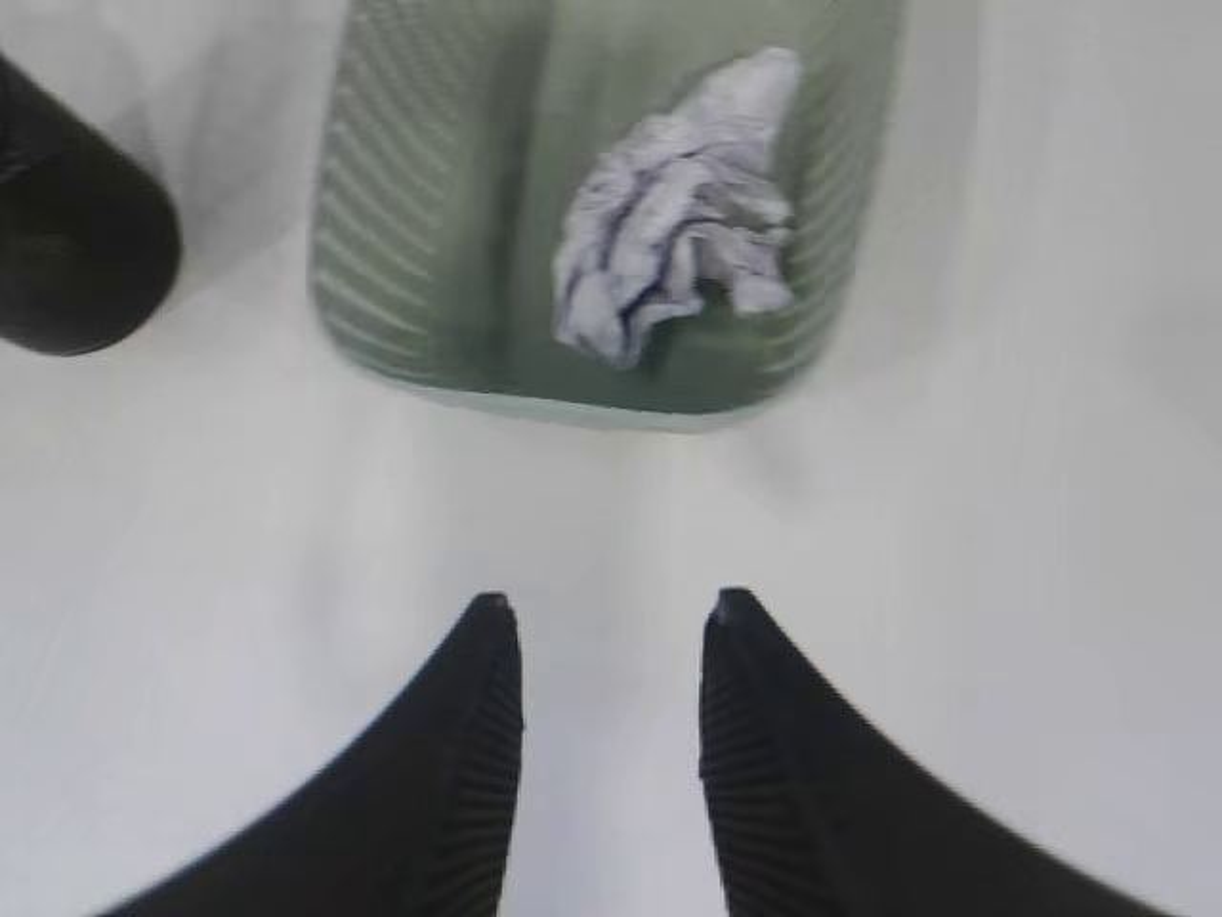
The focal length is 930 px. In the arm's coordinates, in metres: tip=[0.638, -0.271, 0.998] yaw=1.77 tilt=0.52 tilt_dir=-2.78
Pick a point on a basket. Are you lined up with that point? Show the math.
Basket: at (403, 213)
Going straight down, the gripper lands at: (648, 544)
Error right in the picture ≈ -0.078 m
Error up in the picture ≈ 0.109 m
Picture right, in the arm's axes = (cos(yaw), sin(yaw)) = (cos(1.77), sin(1.77)) = (-0.198, 0.980)
Picture up, in the arm's axes = (-sin(yaw), cos(yaw)) = (-0.980, -0.198)
Move = error right × picture right + error up × picture up = -0.078 × (-0.198, 0.980) + 0.109 × (-0.980, -0.198) = (-0.091, -0.098) m
Target = tip + move = (0.638, -0.271) + (-0.091, -0.098) = (0.547, -0.369) m
Length of the move = √((-0.091)² + (-0.098)²) = 0.134 m
Lined up (within 0.02 m)? 0.134 ≥ 0.02, so no
